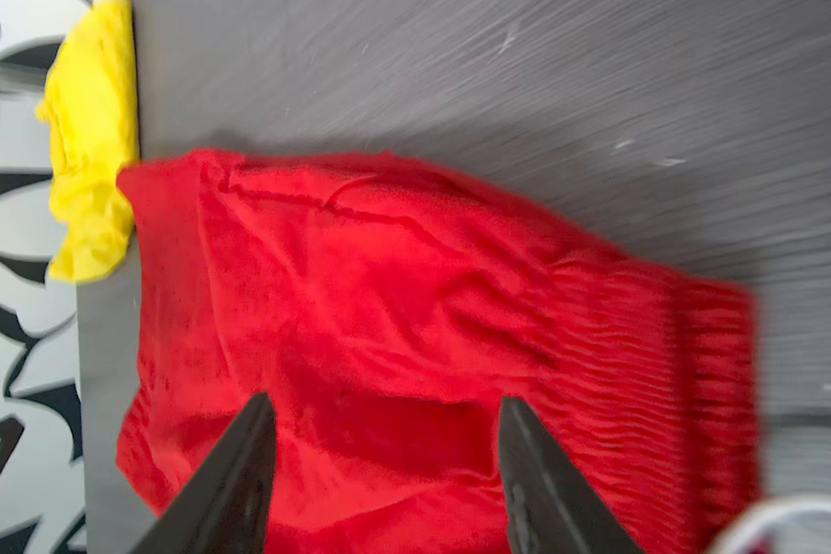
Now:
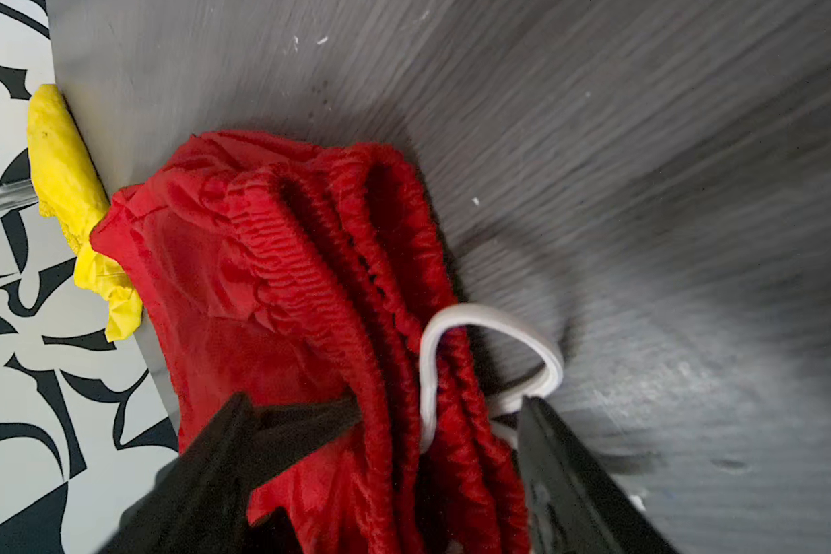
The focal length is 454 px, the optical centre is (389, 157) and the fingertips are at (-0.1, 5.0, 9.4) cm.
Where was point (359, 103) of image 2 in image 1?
[702, 235]
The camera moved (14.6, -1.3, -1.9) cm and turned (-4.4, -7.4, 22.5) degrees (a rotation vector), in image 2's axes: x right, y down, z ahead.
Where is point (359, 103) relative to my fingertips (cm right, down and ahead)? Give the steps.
Same point in image 1: (702, 235)
Lens distortion: small
With the camera's turn undone = (702, 235) rotated by (4.4, 7.4, -22.5) degrees = (796, 56)
Disparity in x = 796 - 359 = 437 px
Pixels from centre = 796 - 389 = 407 px
Depth = (focal length * move right - pixels from centre * move ahead) / disparity = (454 * 14.6 - 407 * (-1.9)) / 437 = (6628.4 - (-773.3)) / 437 = 7401.7 / 437 = 16.9 cm
Right of the camera = (x - centre x) * depth / focal length = (359 - 389) * 16.9 / 454 = -1.1 cm
Down from the camera = (y - centre y) * depth / focal length = (103 - 157) * 16.9 / 454 = -2.0 cm
From the fingertips = (right, down, depth) - fingertips = (-1.1, -2.0, 16.9) - (-0.1, 5.0, 9.4) = (-1.0, -7.0, 7.5) cm
Would closing now pinch that exact spot? no
